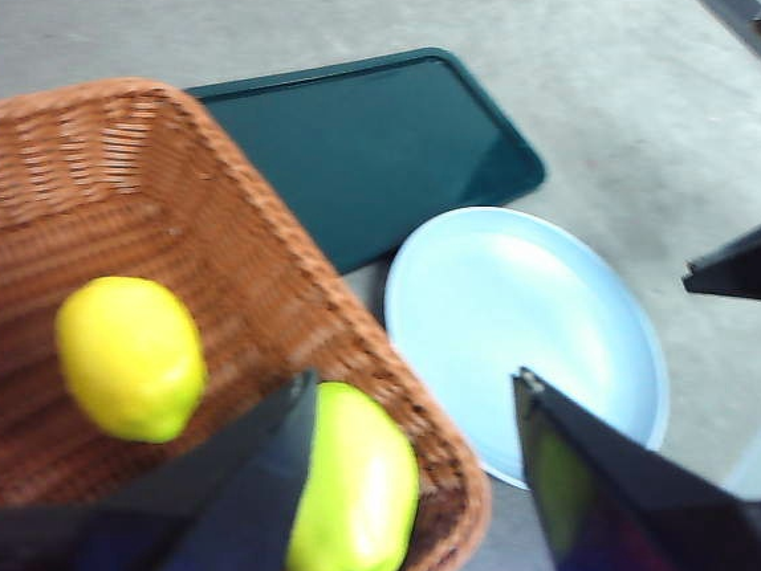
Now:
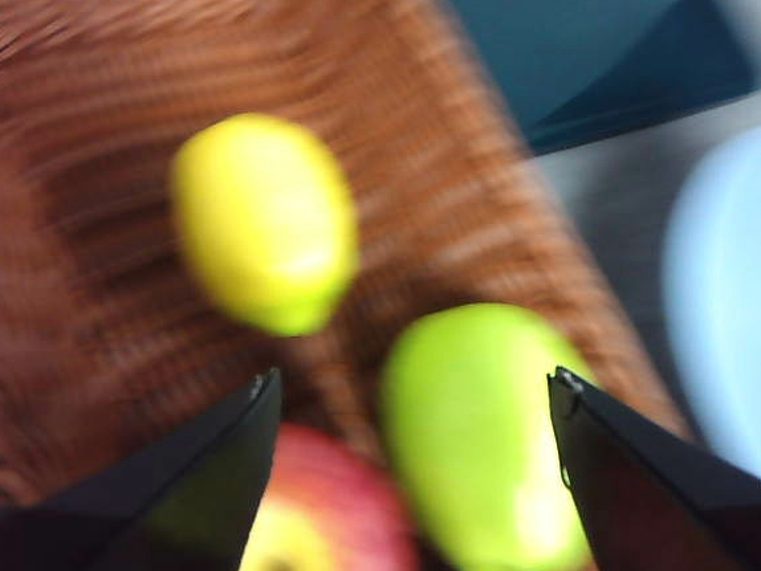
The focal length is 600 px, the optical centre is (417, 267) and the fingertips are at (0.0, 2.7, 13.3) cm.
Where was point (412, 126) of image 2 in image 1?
[253, 257]
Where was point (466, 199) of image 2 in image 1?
[303, 305]
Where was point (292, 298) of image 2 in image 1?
[160, 409]
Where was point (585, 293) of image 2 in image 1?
[398, 362]
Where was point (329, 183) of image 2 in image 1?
[180, 316]
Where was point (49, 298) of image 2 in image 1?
out of view
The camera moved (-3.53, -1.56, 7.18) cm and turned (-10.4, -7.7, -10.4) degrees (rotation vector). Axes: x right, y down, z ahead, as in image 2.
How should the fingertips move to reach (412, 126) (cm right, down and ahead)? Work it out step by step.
Match in image 1: (253, 257)
Lens distortion: small
With the camera's turn undone = (253, 257) rotated by (10.4, 7.7, 10.4) degrees = (348, 126)
Shift in x = 348 − 412 = -64 px
Pixels from centre = 348 − 417 = -69 px
Depth = (focal length × move right − pixels from centre × move ahead) / shift = (600 × (-3.53) − (-69) × 7.18) / (-64) = (-2118 − (-495.42)) / (-64) = -1622.58 / (-64) = 25.4 cm
Right of the camera = (x − centre x) × depth / focal length = (412 − 417) × 25.4 / 600 = -0.2 cm
Down from the camera = (y − centre y) × depth / focal length = (126 − 267) × 25.4 / 600 = -6.0 cm
From the fingertips = (right, down, depth) − fingertips = (-0.2, -6.0, 25.4) − (0.0, 2.7, 13.3) = (-0.2, -8.7, 12.1) cm
Between the fingers? no
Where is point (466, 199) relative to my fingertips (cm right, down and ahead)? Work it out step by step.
Match in image 1: (303, 305)
Lens distortion: small
With the camera's turn undone = (303, 305) rotated by (10.4, 7.7, 10.4) degrees = (389, 183)
Shift in x = 389 − 466 = -77 px
Pixels from centre = 389 − 417 = -28 px
Depth = (focal length × move right − pixels from centre × move ahead) / shift = (600 × (-3.53) − (-28) × 7.18) / (-77) = (-2118 − (-201.04)) / (-77) = -1916.96 / (-77) = 24.9 cm
Right of the camera = (x − centre x) × depth / focal length = (466 − 417) × 24.9 / 600 = 2.0 cm
Down from the camera = (y − centre y) × depth / focal length = (199 − 267) × 24.9 / 600 = -2.8 cm
From the fingertips = (right, down, depth) − fingertips = (2.0, -2.8, 24.9) − (0.0, 2.7, 13.3) = (2.0, -5.5, 11.6) cm
Between the fingers? no
